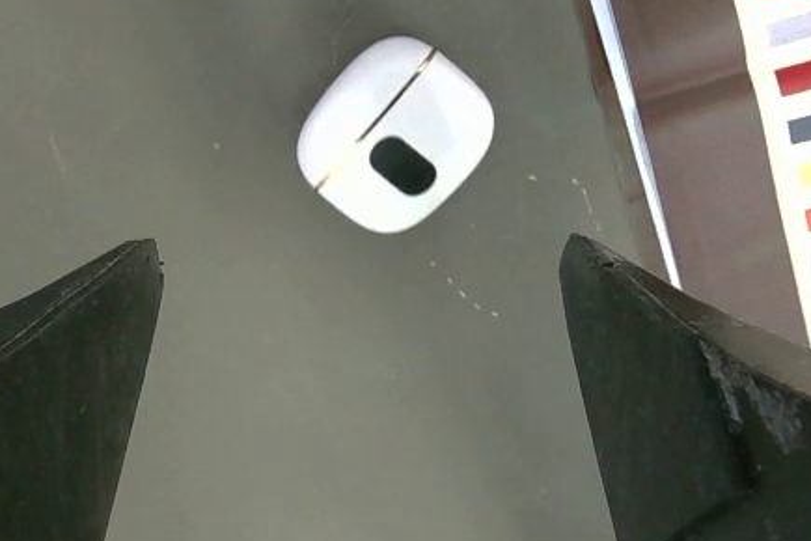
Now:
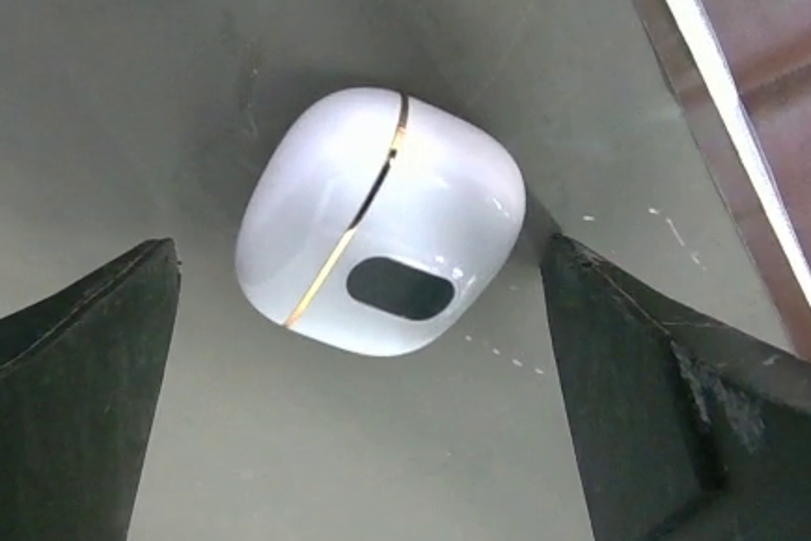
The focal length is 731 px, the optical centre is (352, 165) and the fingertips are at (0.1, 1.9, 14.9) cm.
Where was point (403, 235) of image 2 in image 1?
[413, 127]
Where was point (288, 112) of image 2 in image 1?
[359, 43]
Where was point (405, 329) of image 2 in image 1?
[398, 201]
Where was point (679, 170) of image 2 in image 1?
[594, 154]
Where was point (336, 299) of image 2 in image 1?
[359, 165]
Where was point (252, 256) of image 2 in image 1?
[310, 136]
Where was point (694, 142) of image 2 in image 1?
[606, 135]
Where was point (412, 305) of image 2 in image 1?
[408, 180]
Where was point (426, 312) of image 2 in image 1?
[415, 189]
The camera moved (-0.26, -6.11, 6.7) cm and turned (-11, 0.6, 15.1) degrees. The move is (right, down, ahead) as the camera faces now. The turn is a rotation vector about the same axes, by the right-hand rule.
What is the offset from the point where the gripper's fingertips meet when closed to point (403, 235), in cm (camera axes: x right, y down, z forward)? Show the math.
Match in image 1: (413, 127)
Lens distortion: small
Without the rotation = (413, 127) rotated by (11, -0.6, -15.1) degrees = (376, -29)
Shift in y = -29 − 235 = -264 px
Pixels from centre = -29 − 165 = -194 px
Depth = (focal length × move down − pixels from centre × move ahead) ÷ shift = (731 × (-6.11) − (-194) × 6.7) ÷ (-264) = (-4466.41 − (-1299.8)) ÷ (-264) = -3166.61 ÷ (-264) = 12.0 cm
Right of the camera = (x − centre x) × depth ÷ focal length = (403 − 352) × 12.0 ÷ 731 = 0.8 cm
Down from the camera = (y − centre y) × depth ÷ focal length = (235 − 165) × 12.0 ÷ 731 = 1.1 cm
Offset = (right, down, depth) − fingertips = (0.8, 1.1, 12.0) − (0.1, 1.9, 14.9) = (0.7, -0.8, -2.9) cm
Between the fingers? no
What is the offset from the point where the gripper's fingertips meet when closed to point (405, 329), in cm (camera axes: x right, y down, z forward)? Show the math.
Match in image 1: (398, 201)
Lens distortion: small
Without the rotation = (398, 201) rotated by (11, -0.6, -15.1) degrees = (380, 49)
Shift in y = 49 − 329 = -280 px
Pixels from centre = 49 − 165 = -116 px
Depth = (focal length × move down − pixels from centre × move ahead) ÷ shift = (731 × (-6.11) − (-116) × 6.7) ÷ (-280) = (-4466.41 − (-777.2)) ÷ (-280) = -3689.21 ÷ (-280) = 13.2 cm
Right of the camera = (x − centre x) × depth ÷ focal length = (405 − 352) × 13.2 ÷ 731 = 1.0 cm
Down from the camera = (y − centre y) × depth ÷ focal length = (329 − 165) × 13.2 ÷ 731 = 3.0 cm
Offset = (right, down, depth) − fingertips = (1.0, 3.0, 13.2) − (0.1, 1.9, 14.9) = (0.9, 1.1, -1.7) cm
Between the fingers? yes
